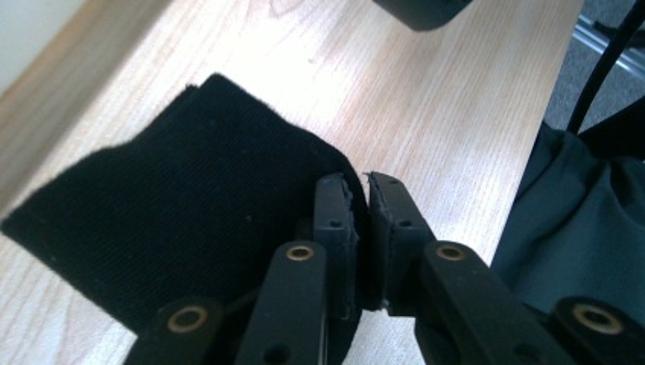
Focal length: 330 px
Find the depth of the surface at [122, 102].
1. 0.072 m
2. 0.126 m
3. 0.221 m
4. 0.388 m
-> 2
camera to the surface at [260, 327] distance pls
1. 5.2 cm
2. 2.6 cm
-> 1
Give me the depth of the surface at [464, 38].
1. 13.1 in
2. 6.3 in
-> 2
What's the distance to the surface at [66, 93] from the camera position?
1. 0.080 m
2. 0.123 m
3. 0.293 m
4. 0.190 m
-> 2
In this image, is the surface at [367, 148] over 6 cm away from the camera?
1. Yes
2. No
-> 1
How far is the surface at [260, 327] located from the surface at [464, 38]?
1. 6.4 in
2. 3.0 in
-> 1
